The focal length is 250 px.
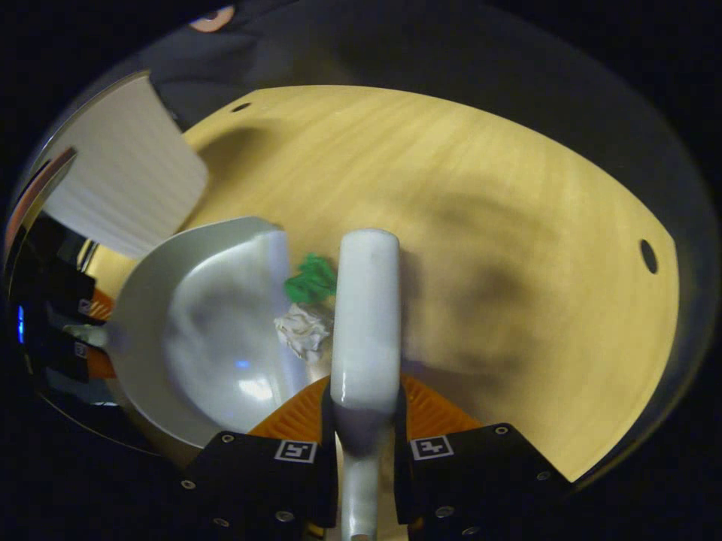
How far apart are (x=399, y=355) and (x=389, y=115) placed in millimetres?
337

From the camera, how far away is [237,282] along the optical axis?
7.51 inches

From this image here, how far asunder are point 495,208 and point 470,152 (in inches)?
3.66

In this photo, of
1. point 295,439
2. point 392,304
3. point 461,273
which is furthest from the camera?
point 461,273

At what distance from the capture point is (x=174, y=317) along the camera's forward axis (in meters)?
0.178

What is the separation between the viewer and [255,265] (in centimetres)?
19.6

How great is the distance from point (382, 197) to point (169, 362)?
0.895ft

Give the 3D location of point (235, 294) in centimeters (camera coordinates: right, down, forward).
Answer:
(-10.7, 2.3, 18.6)

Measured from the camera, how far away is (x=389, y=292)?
0.129 metres

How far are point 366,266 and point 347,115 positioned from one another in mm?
296

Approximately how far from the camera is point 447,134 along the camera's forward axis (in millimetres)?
243

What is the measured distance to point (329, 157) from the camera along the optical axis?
0.799 ft

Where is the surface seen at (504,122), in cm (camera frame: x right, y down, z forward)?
(22.0, -25.7, 25.2)

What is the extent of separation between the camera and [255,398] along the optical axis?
0.151m

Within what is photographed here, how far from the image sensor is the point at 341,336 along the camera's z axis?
121 millimetres

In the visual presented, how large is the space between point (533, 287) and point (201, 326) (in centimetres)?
28.7

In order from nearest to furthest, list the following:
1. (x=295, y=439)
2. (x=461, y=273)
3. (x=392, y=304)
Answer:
1. (x=295, y=439)
2. (x=392, y=304)
3. (x=461, y=273)

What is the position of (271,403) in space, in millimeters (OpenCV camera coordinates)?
(-68, 115, 149)

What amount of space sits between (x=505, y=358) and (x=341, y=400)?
12.3 cm

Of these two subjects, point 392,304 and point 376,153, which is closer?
point 392,304

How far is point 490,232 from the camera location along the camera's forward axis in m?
0.185

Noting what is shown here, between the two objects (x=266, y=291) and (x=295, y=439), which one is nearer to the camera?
(x=295, y=439)

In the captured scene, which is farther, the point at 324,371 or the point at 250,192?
the point at 250,192
